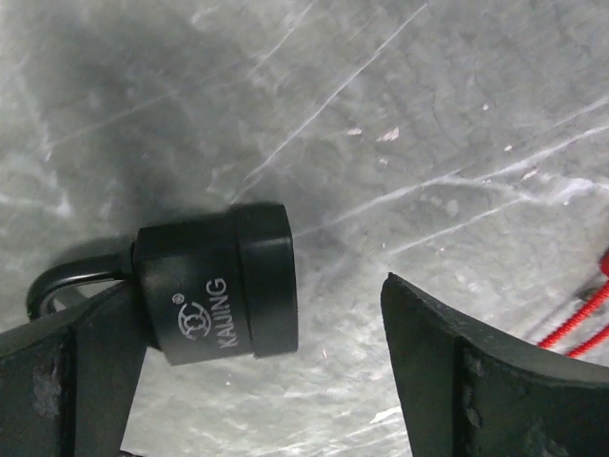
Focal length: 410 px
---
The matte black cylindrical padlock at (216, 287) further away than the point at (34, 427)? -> yes
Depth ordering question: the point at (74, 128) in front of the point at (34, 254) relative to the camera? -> yes
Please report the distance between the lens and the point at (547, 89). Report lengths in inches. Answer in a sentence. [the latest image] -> Along the camera's viewing axis, the point at (547, 89) is 5.6 inches out.
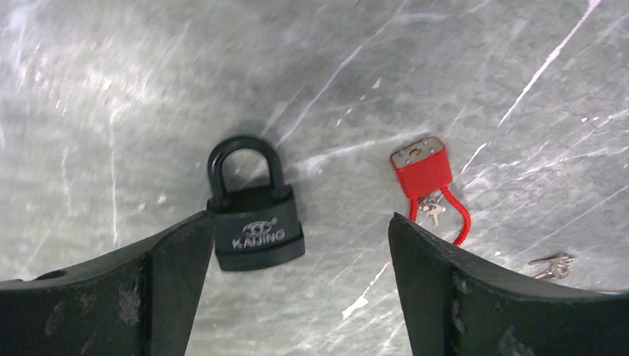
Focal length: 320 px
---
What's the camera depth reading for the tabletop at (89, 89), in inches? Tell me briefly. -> The depth at the tabletop at (89, 89) is 5.9 inches.
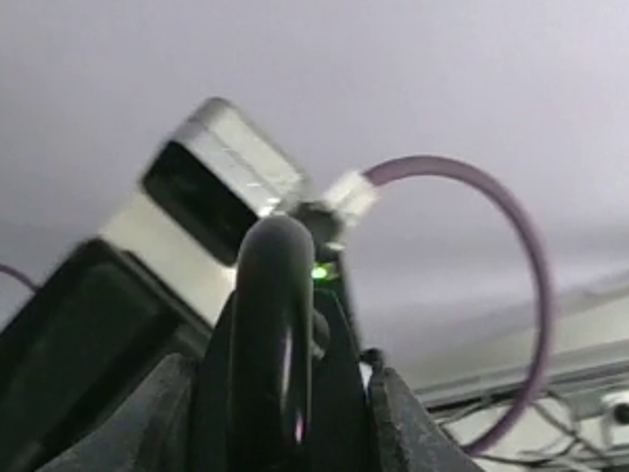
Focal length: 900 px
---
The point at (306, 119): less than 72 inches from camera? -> yes
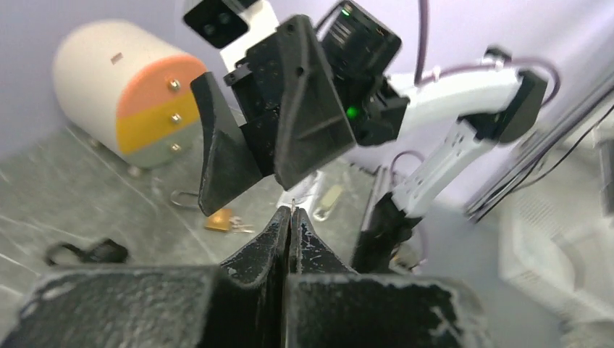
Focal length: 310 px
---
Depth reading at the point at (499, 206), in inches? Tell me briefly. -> The point at (499, 206) is at a depth of 35.2 inches.
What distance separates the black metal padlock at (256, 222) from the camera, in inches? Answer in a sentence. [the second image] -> Seen from the camera, the black metal padlock at (256, 222) lies at a depth of 7.4 inches.
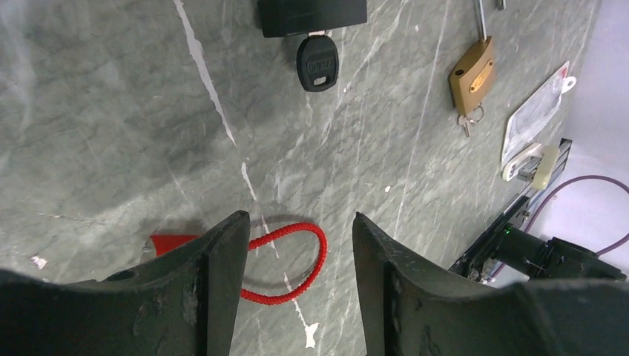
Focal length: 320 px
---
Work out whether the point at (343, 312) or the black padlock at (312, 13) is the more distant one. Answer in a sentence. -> Between the point at (343, 312) and the black padlock at (312, 13), the object deeper in the scene is the point at (343, 312).
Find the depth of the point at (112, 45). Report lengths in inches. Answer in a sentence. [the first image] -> The z-distance from the camera to the point at (112, 45) is 3.9 inches.
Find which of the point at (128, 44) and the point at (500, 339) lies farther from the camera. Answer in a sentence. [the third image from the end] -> Between the point at (128, 44) and the point at (500, 339), the one lying at greater depth is the point at (500, 339).
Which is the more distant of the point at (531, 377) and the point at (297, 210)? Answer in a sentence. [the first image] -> From the camera's viewpoint, the farther of the point at (531, 377) and the point at (297, 210) is the point at (297, 210).
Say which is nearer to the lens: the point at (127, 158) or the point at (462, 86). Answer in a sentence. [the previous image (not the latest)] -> Of the point at (127, 158) and the point at (462, 86), nearest the camera position is the point at (462, 86).
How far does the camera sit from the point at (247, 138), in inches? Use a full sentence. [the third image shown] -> The distance between the camera and the point at (247, 138) comes out to 10.8 inches.
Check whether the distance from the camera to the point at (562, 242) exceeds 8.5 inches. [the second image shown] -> yes
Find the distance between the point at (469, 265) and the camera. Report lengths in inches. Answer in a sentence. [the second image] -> From where the picture was taken, the point at (469, 265) is about 3.4 inches away.
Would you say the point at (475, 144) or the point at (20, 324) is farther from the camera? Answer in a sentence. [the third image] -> Of the two, the point at (475, 144) and the point at (20, 324), the farther is the point at (475, 144).
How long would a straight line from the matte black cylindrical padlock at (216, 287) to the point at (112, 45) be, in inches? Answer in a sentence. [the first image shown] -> The matte black cylindrical padlock at (216, 287) and the point at (112, 45) are 2.8 inches apart.
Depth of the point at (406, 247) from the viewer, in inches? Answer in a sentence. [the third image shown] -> Seen from the camera, the point at (406, 247) lies at a depth of 35.2 inches.
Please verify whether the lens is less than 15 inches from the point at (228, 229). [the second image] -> yes
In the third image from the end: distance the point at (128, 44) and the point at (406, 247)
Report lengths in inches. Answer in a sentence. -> The Euclidean distance from the point at (128, 44) to the point at (406, 247) measures 13.0 inches.
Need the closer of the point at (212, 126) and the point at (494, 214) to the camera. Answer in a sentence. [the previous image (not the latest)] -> Between the point at (494, 214) and the point at (212, 126), the nearer to the camera turns out to be the point at (212, 126).
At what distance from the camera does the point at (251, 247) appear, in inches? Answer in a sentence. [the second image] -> The z-distance from the camera to the point at (251, 247) is 7.7 inches.
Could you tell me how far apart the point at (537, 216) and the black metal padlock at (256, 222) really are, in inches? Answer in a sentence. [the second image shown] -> The Euclidean distance from the point at (537, 216) to the black metal padlock at (256, 222) measures 10.5 inches.
